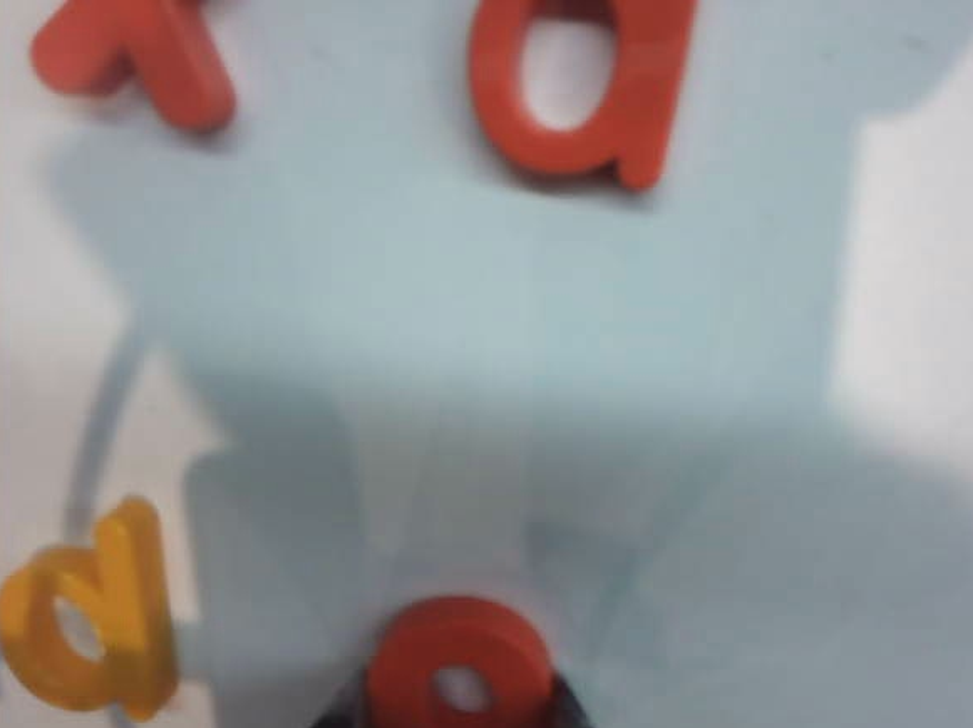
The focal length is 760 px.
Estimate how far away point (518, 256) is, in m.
0.084
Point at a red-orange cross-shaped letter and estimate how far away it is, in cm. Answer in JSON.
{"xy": [92, 42], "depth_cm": 7.9}
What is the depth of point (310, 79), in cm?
8.1
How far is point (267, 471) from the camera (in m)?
0.097
